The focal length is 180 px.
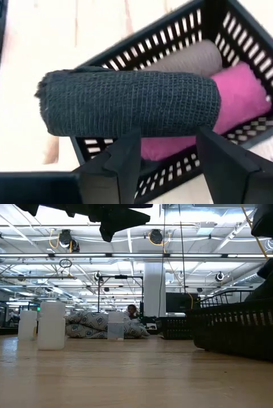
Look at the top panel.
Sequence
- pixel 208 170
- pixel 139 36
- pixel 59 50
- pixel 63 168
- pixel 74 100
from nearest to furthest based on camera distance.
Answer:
pixel 208 170, pixel 74 100, pixel 139 36, pixel 63 168, pixel 59 50

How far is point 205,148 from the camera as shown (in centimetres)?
8.8

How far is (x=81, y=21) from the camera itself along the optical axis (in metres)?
0.24

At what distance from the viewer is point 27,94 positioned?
23.0 cm

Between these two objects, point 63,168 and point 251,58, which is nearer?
point 251,58

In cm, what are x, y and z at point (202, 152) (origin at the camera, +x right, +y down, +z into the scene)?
(3.4, 2.6, 9.2)

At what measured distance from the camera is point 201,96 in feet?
0.32

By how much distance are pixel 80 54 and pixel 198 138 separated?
0.18 m

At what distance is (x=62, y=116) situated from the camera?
107mm

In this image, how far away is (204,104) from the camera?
0.323 ft

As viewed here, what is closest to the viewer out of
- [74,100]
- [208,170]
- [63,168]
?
[208,170]

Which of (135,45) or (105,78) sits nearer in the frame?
(105,78)

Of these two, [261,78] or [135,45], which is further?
[135,45]

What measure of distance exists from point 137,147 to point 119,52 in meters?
0.09

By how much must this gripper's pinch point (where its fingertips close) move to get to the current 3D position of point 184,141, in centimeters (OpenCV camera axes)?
(1.4, 0.8, 1.6)

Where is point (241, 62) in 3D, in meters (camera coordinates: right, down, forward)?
(0.080, -0.030, 0.133)

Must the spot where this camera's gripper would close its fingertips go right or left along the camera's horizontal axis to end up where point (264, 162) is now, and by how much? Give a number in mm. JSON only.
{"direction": "right", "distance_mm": 26}

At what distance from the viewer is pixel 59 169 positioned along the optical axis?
0.19m

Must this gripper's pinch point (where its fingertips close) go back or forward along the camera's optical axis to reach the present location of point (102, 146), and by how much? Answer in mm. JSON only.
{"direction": "forward", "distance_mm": 49}

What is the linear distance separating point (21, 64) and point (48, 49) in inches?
1.60

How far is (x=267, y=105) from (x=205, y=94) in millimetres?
57

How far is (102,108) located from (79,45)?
6.02 inches

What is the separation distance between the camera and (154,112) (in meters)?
0.10

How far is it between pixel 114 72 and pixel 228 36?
0.10 metres

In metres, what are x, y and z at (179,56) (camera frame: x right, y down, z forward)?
(0.034, -0.036, 0.141)

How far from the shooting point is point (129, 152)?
0.07 meters

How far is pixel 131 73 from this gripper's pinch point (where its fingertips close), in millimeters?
42
